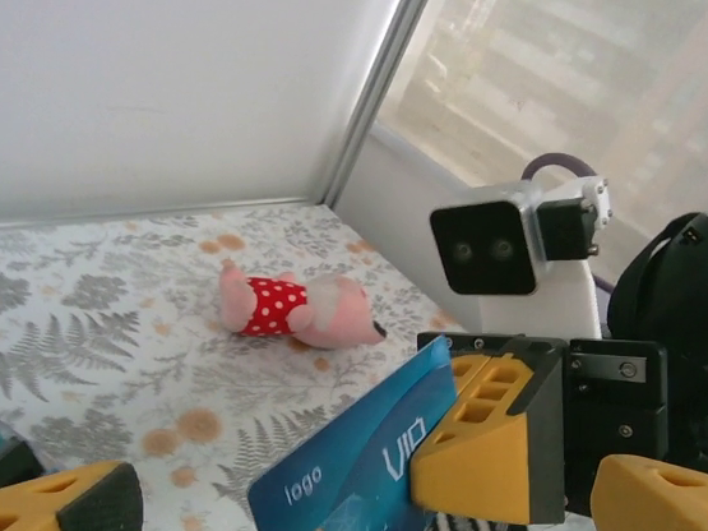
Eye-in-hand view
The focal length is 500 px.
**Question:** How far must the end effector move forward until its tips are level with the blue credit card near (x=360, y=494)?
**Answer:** 2.9 cm

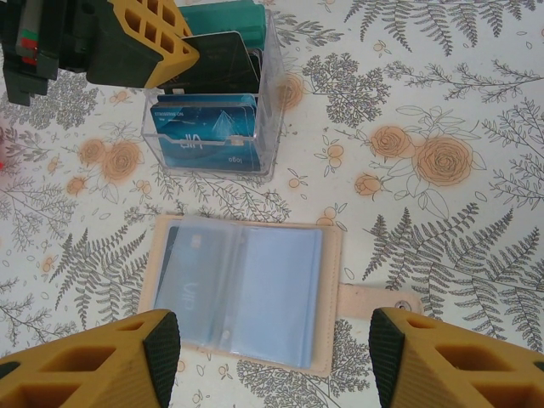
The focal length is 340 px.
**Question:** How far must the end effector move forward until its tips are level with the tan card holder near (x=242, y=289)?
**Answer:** 13.1 cm

